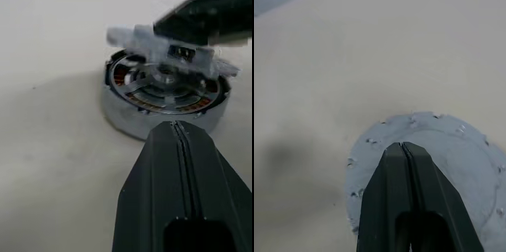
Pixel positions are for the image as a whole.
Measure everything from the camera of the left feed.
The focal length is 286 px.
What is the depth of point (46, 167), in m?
0.159
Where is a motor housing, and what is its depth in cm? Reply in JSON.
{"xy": [135, 116], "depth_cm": 17.4}
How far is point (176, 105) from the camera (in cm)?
17.9
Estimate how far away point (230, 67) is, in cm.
19.8
